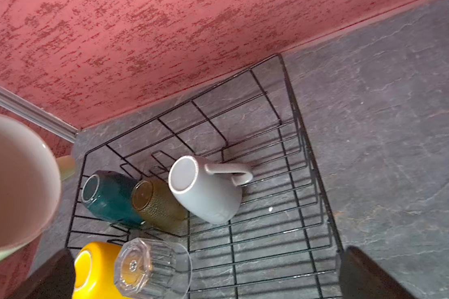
Should the operator aim the camera further right or left to push the dark teal cup out of the frame sooner? Right.
Would rotating the camera to the left push the yellow mug further from the centre of view? No.
Viewed upside down, would the yellow mug look lower in the photo than the dark teal cup? No.
If the photo were read like a map with north at the top, which of the dark teal cup or the yellow mug would be further south? The yellow mug.
